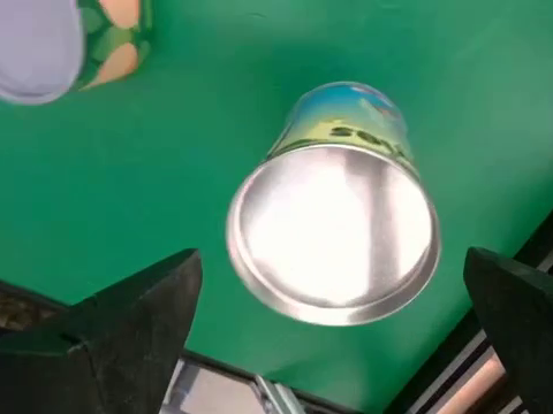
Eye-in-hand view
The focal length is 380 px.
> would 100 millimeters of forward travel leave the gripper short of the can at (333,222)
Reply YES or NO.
NO
